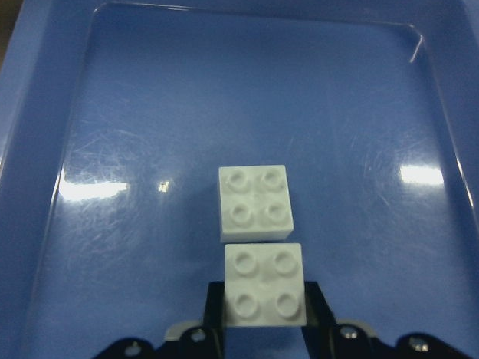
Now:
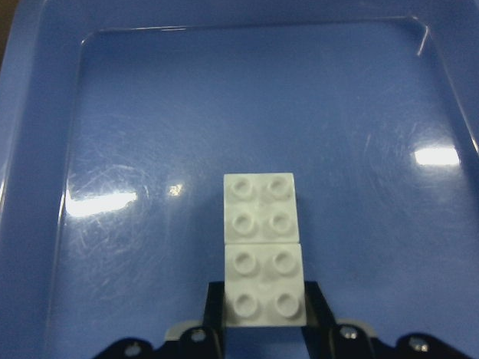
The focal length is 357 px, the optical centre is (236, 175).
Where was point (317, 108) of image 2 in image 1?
[313, 99]
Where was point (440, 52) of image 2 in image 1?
[431, 60]
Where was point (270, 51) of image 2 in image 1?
[274, 41]
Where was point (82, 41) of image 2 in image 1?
[95, 10]
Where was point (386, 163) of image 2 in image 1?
[371, 156]
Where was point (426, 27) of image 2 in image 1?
[421, 36]
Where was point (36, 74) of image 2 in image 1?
[49, 34]
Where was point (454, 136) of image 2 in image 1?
[436, 138]
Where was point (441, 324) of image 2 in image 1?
[408, 305]
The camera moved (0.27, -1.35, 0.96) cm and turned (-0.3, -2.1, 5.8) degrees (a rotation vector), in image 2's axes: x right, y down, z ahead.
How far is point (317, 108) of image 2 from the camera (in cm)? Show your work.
In image 1: (313, 99)
Lens distortion: small
Without the rotation = (313, 99) rotated by (0.3, 2.1, -5.8) degrees = (319, 88)
Parallax in y = 88 - 108 = -20 px
Pixels from centre = 88 - 175 = -87 px
Depth = (focal length * move down - pixels from centre * move ahead) / parallax = (357 * (-1.35) - (-87) * 0.96) / (-20) = (-481.95 - (-83.52)) / (-20) = -398.43 / (-20) = 19.9 cm
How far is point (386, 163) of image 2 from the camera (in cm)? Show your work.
In image 1: (371, 156)
Lens distortion: small
Without the rotation = (371, 156) rotated by (0.3, 2.1, -5.8) degrees = (383, 139)
Parallax in y = 139 - 163 = -24 px
Pixels from centre = 139 - 175 = -36 px
Depth = (focal length * move down - pixels from centre * move ahead) / parallax = (357 * (-1.35) - (-36) * 0.96) / (-24) = (-481.95 - (-34.56)) / (-24) = -447.39 / (-24) = 18.6 cm
